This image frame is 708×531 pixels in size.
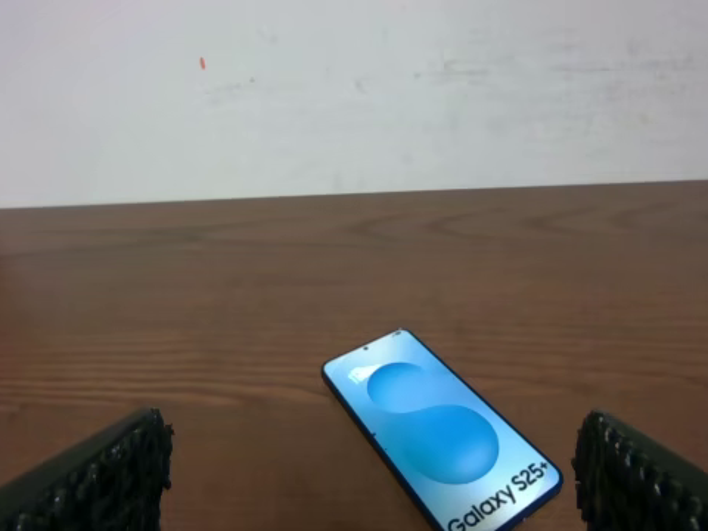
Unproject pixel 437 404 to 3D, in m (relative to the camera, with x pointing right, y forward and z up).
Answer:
(0.053, 0.303, -0.089)

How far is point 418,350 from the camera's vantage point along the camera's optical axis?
0.35 m

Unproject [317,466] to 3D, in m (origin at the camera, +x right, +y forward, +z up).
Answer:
(-0.021, 0.283, -0.119)

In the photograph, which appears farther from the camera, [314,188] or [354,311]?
[314,188]

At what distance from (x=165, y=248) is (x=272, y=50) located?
25.0 cm

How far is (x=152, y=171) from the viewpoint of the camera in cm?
62.6

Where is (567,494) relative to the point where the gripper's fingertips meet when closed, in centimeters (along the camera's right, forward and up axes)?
(11.2, 15.8, -9.1)

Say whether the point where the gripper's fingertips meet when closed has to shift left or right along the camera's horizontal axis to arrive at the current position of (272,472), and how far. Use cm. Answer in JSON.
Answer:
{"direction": "left", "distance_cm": 5.1}

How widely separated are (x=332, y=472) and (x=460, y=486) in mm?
74

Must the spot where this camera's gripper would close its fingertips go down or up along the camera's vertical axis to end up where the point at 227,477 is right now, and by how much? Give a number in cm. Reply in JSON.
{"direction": "down", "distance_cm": 9.0}

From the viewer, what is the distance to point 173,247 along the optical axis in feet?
1.76

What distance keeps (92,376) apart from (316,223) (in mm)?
279

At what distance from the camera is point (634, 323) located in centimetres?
36.7

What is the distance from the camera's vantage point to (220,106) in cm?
57.8

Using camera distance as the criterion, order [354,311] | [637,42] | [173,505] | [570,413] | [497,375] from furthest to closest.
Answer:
[637,42]
[354,311]
[497,375]
[570,413]
[173,505]

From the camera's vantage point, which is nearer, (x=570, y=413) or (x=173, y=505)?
(x=173, y=505)

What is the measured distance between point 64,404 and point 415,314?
10.51 inches

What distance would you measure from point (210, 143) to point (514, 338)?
437 mm

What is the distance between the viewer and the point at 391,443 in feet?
0.93

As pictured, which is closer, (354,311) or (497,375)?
(497,375)

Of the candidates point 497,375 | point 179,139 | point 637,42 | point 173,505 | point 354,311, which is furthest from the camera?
point 179,139

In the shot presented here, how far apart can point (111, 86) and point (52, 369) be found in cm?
35.6

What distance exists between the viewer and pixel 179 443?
306mm

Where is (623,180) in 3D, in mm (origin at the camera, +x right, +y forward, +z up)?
(347, 598, 109)

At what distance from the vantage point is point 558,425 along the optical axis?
0.959ft

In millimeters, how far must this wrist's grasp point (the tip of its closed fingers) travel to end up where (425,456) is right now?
197

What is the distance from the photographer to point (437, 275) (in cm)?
44.7
